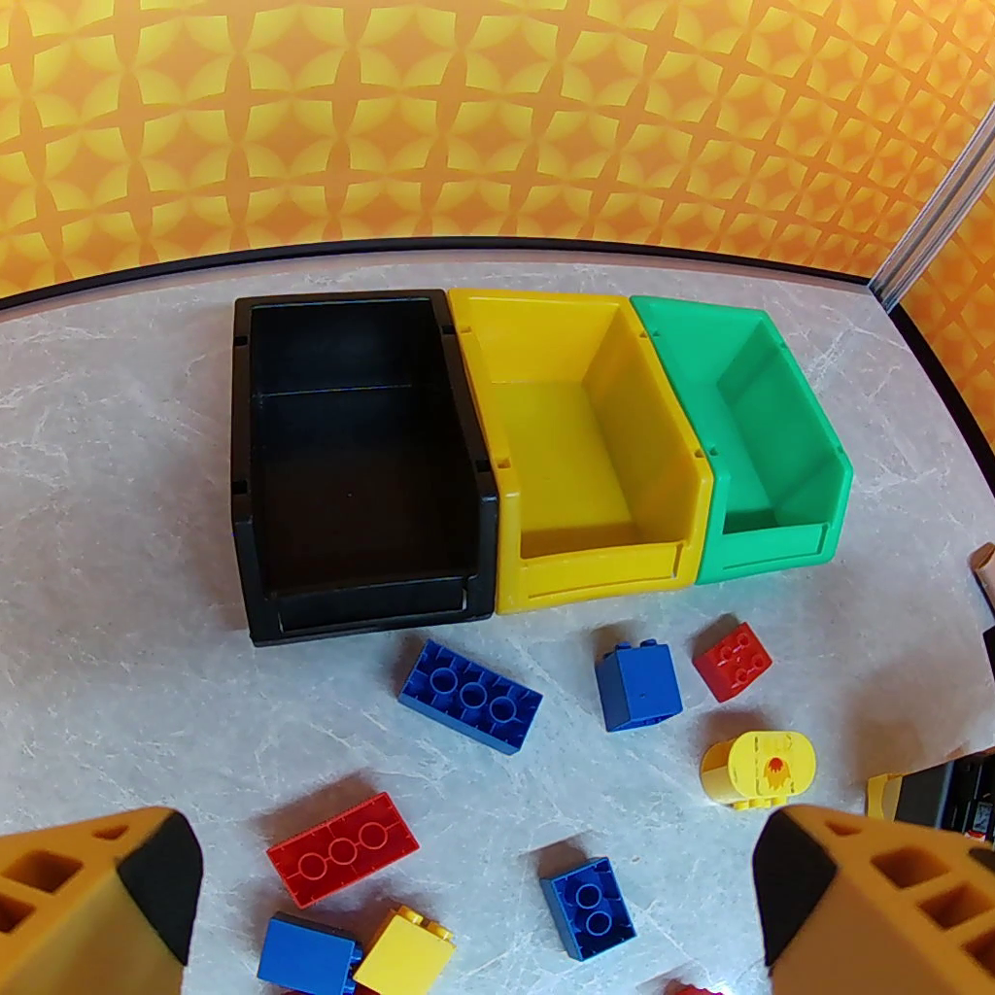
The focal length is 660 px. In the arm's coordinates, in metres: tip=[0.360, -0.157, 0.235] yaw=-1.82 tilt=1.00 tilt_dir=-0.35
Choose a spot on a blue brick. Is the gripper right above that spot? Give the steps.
Blue brick: at (449, 689)
Where the gripper would land: (354, 842)
Error right in the picture ≈ 0.045 m
Error up in the picture ≈ 0.076 m
Picture right, in the arm's axes = (cos(yaw), sin(yaw)) = (cos(-1.82), sin(-1.82)) = (-0.247, -0.969)
Picture up, in the arm's axes = (-sin(yaw), cos(yaw)) = (0.969, -0.247)
Move = error right × picture right + error up × picture up = 0.045 × (-0.247, -0.969) + 0.076 × (0.969, -0.247) = (0.063, -0.062) m
Goal = tip + move = (0.360, -0.157) + (0.063, -0.062) = (0.423, -0.219) m
Length of the move = √(0.063² + (-0.062)²) = 0.088 m
Lined up (within 0.02 m)? 0.088 ≥ 0.02, so no
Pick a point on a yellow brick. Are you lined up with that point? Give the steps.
Yellow brick: at (410, 951)
Where the gripper would land: (354, 842)
Error right in the picture ≈ 0.023 m
Error up in the picture ≈ -0.053 m
Picture right, in the arm's axes = (cos(yaw), sin(yaw)) = (cos(-1.82), sin(-1.82)) = (-0.247, -0.969)
Picture up, in the arm's axes = (-sin(yaw), cos(yaw)) = (0.969, -0.247)
Move = error right × picture right + error up × picture up = 0.023 × (-0.247, -0.969) + (-0.053) × (0.969, -0.247) = (-0.057, -0.009) m
Goal = tip + move = (0.360, -0.157) + (-0.057, -0.009) = (0.303, -0.166) m
Length of the move = √((-0.057)² + (-0.009)²) = 0.058 m
Lined up (within 0.02 m)? 0.058 ≥ 0.02, so no
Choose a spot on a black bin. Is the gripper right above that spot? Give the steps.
Black bin: at (362, 482)
Where the gripper would land: (354, 842)
Error right in the picture ≈ -0.002 m
Error up in the picture ≈ 0.200 m
Picture right, in the arm's axes = (cos(yaw), sin(yaw)) = (cos(-1.82), sin(-1.82)) = (-0.247, -0.969)
Picture up, in the arm's axes = (-sin(yaw), cos(yaw)) = (0.969, -0.247)
Move = error right × picture right + error up × picture up = -0.002 × (-0.247, -0.969) + 0.200 × (0.969, -0.247) = (0.194, -0.047) m
Goal = tip + move = (0.360, -0.157) + (0.194, -0.047) = (0.554, -0.204) m
Length of the move = √(0.194² + (-0.047)²) = 0.200 m
Lined up (within 0.02 m)? 0.200 ≥ 0.02, so no
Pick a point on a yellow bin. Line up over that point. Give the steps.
Yellow bin: at (600, 464)
Where the gripper would land: (354, 842)
Error right in the picture ≈ 0.147 m
Error up in the picture ≈ 0.227 m
Picture right, in the arm's axes = (cos(yaw), sin(yaw)) = (cos(-1.82), sin(-1.82)) = (-0.247, -0.969)
Picture up, in the arm's axes = (-sin(yaw), cos(yaw)) = (0.969, -0.247)
Move = error right × picture right + error up × picture up = 0.147 × (-0.247, -0.969) + 0.227 × (0.969, -0.247) = (0.184, -0.199) m
Goal = tip + move = (0.360, -0.157) + (0.184, -0.199) = (0.544, -0.356) m
Length of the move = √(0.184² + (-0.199)²) = 0.271 m
Lined up before moving (within 0.02 m)? 0.271 ≥ 0.02, so no
